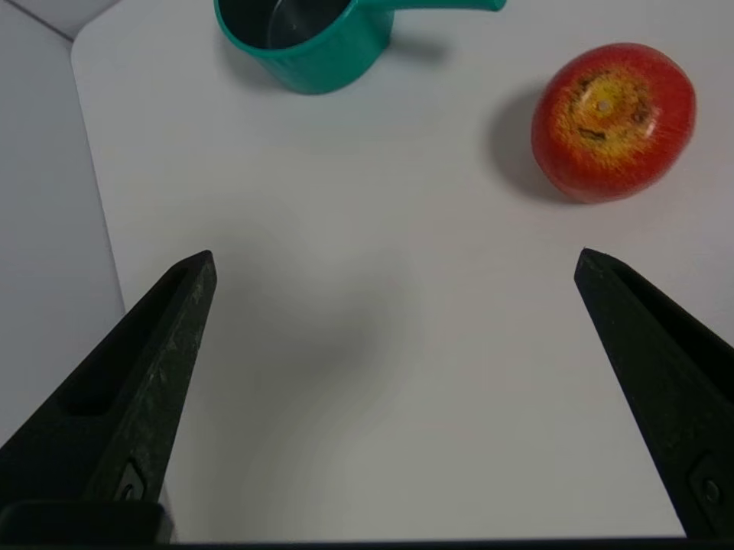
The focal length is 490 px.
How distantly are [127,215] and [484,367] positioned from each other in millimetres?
320

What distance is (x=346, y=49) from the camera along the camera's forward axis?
12.37 inches

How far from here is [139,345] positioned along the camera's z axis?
0.292 feet

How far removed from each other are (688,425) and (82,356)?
38.5cm

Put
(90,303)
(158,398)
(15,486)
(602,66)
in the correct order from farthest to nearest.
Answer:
(90,303) → (602,66) → (158,398) → (15,486)

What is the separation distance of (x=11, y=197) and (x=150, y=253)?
105 mm

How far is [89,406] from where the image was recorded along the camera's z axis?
0.076 meters

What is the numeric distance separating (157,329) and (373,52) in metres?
0.301

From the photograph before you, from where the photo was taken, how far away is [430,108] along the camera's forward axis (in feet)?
1.106

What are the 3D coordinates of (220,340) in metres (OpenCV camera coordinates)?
(-0.112, 0.050, 0.375)

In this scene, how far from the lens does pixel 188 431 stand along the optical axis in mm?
377

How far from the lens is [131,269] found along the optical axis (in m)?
0.412

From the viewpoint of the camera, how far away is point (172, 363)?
0.303 feet

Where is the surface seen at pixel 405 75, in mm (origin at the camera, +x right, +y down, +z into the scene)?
(27, -141, 346)

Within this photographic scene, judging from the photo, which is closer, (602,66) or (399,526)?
(602,66)

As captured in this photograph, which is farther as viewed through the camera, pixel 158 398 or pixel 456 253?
pixel 456 253

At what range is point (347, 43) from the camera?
31.0 centimetres

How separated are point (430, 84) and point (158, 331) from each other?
297mm

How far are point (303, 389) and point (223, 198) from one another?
162 millimetres

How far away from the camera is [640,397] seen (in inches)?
3.82

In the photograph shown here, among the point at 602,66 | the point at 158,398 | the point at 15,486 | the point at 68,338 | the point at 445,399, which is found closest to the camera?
the point at 15,486

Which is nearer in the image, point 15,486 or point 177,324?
point 15,486

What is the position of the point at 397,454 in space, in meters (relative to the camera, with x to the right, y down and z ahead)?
(0.019, 0.117, 0.320)
